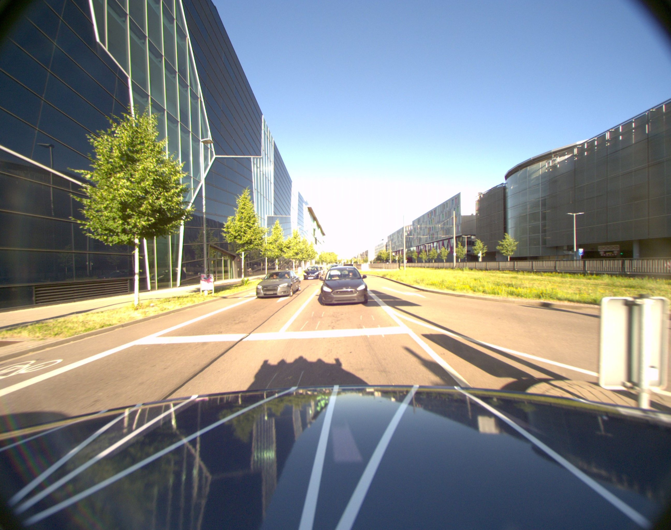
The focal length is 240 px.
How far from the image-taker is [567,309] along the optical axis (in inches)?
293

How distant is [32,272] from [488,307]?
17385mm

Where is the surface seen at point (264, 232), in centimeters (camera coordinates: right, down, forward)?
(-574, -280, 1877)

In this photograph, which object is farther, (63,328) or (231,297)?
(231,297)

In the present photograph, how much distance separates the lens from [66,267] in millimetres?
10354

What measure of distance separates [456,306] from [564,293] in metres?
5.76

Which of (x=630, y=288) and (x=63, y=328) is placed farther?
(x=630, y=288)

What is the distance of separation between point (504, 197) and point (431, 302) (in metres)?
77.5

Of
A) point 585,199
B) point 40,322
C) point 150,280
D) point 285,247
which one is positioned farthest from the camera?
point 585,199

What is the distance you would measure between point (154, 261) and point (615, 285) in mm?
27781

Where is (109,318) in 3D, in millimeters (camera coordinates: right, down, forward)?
(-7711, 1740, 8004)

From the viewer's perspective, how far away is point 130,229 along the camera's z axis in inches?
320

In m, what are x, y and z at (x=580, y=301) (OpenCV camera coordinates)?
(8.94, 1.23, 8.64)

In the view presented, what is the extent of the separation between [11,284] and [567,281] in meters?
28.1

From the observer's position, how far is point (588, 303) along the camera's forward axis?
309 inches

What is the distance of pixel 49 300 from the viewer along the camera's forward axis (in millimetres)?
9752

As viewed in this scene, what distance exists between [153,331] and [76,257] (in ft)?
26.2

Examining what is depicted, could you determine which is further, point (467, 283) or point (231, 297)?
point (467, 283)

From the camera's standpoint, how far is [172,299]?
39.7ft

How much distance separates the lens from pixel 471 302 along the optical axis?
9.60m

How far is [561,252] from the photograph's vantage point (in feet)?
166

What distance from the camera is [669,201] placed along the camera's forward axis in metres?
33.3

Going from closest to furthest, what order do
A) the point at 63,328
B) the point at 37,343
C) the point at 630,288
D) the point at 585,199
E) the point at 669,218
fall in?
the point at 37,343 → the point at 63,328 → the point at 630,288 → the point at 669,218 → the point at 585,199
